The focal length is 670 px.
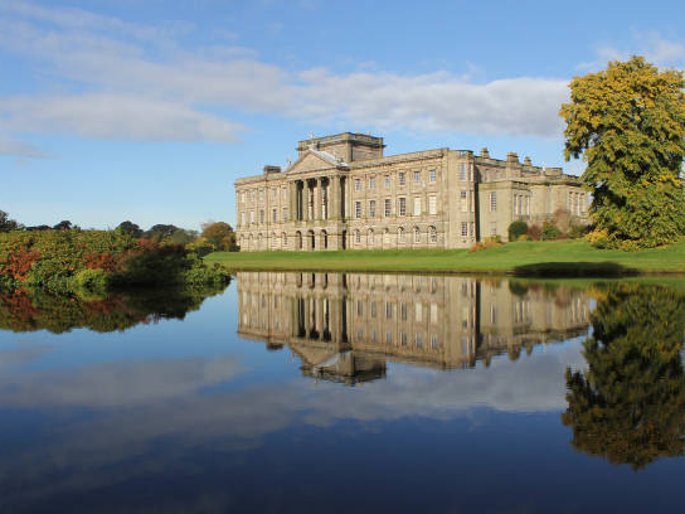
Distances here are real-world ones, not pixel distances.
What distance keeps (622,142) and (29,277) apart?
36.8 m

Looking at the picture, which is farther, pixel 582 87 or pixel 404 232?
pixel 404 232

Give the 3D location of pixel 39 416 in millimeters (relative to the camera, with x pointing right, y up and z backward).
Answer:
(-3645, -1918, -8082)

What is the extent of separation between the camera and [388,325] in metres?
16.0

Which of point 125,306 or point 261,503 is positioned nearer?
point 261,503

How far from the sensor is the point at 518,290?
86.4ft

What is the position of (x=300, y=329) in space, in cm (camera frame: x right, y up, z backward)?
(-99, -170, -1572)

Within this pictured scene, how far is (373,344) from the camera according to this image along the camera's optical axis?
13050 millimetres

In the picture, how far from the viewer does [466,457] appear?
6.32 metres

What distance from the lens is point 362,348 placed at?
12.7 m

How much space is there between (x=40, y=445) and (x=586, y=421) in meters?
5.81

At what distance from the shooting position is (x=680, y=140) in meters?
44.7

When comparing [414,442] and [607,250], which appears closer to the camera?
[414,442]

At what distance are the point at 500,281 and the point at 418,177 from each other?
146 ft

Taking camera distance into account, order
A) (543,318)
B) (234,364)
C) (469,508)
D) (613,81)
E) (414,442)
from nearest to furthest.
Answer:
(469,508)
(414,442)
(234,364)
(543,318)
(613,81)

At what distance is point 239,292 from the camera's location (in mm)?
28409

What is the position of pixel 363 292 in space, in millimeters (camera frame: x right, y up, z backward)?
(825, -1425, -26557)

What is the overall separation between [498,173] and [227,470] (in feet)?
251

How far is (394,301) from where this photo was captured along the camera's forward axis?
22.4 metres

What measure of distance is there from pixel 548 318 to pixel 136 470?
42.1ft

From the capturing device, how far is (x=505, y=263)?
139 feet

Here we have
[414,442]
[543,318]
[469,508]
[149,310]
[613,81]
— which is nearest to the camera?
[469,508]

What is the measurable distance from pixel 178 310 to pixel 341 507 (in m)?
16.2
